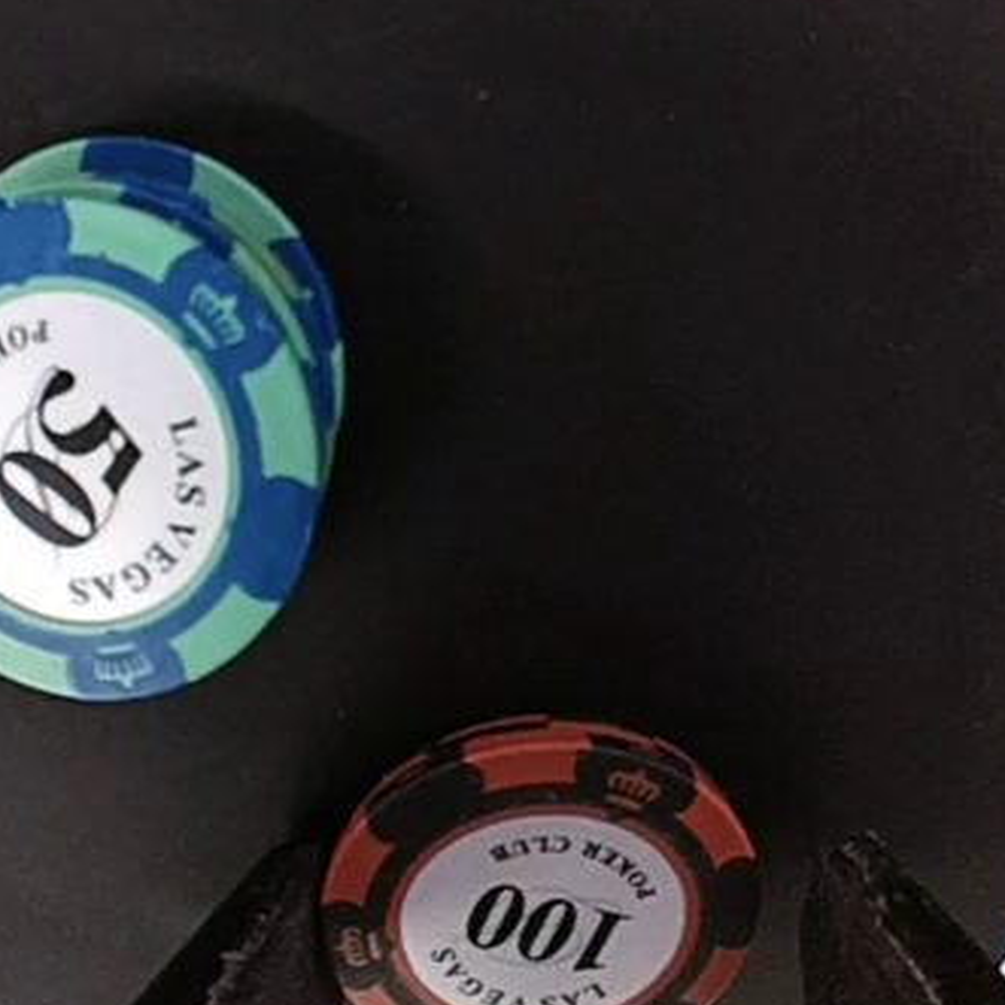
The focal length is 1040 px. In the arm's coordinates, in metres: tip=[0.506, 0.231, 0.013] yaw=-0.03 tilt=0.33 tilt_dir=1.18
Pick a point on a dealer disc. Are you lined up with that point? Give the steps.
Dealer disc: at (541, 891)
Spot straight below the gripper: (571, 890)
Error right in the picture ≈ -0.003 m
Error up in the picture ≈ 0.008 m
Picture right, in the arm's axes = (cos(yaw), sin(yaw)) = (cos(-0.03), sin(-0.03)) = (1.000, -0.030)
Picture up, in the arm's axes = (-sin(yaw), cos(yaw)) = (0.030, 1.000)
Move = error right · picture right + error up · picture up = -0.003 · (1.000, -0.030) + 0.008 · (0.030, 1.000) = (-0.003, 0.008) m
New position = tip + move = (0.506, 0.231) + (-0.003, 0.008) = (0.503, 0.239) m
Distance to move = √((-0.003)² + 0.008²) = 0.009 m
Lined up (within 0.02 m)? 0.009 < 0.02, so yes
